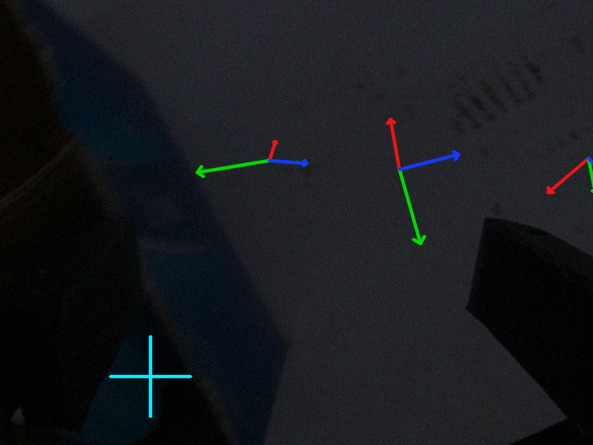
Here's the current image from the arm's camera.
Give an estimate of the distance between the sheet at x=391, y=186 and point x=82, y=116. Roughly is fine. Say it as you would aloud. two hundred eighteen millimetres
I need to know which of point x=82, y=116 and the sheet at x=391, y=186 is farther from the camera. the sheet at x=391, y=186
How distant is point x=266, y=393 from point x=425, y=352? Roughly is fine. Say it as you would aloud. one hundred forty-six millimetres
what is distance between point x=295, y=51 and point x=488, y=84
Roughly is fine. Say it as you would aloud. one hundred forty-five millimetres
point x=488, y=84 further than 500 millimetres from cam no
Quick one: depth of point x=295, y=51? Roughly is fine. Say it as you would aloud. three hundred ten millimetres
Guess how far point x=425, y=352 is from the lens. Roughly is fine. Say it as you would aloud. three hundred fourteen millimetres
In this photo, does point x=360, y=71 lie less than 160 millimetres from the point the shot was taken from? no
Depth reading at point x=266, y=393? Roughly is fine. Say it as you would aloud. two hundred twenty-five millimetres
